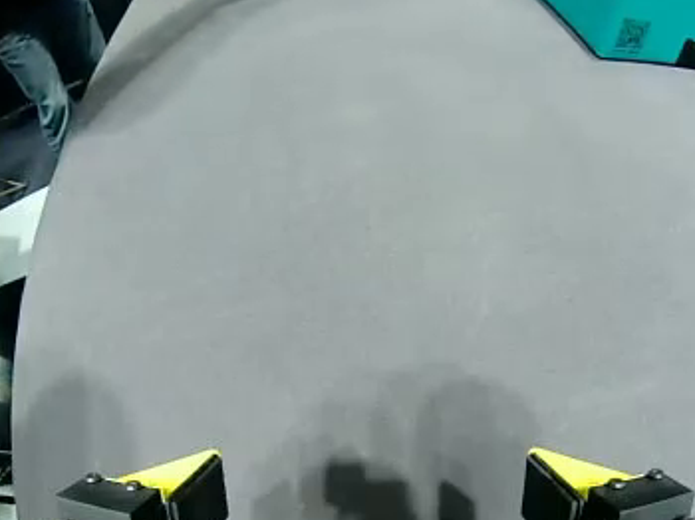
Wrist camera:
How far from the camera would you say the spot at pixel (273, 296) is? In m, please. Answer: 0.279
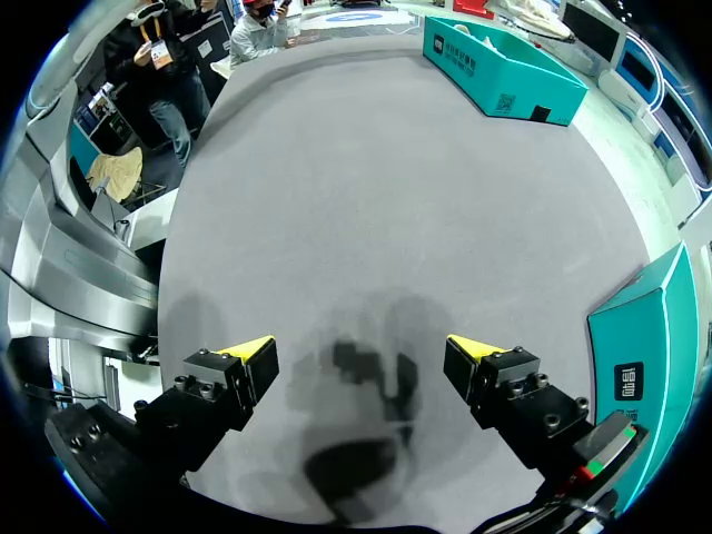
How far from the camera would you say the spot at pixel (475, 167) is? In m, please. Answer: 0.309
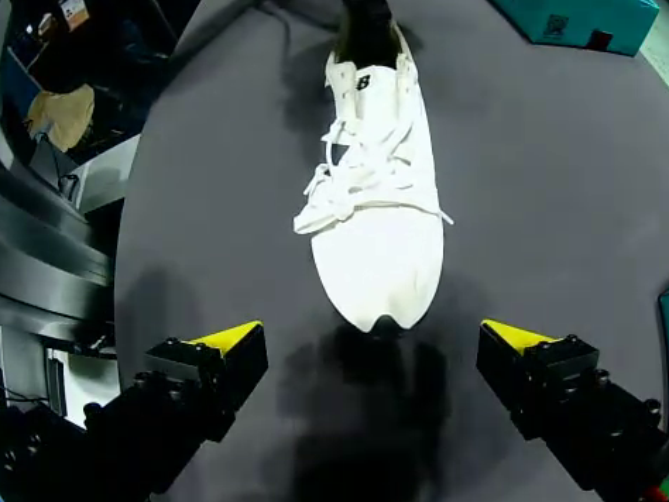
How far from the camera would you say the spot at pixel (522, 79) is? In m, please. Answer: 0.279
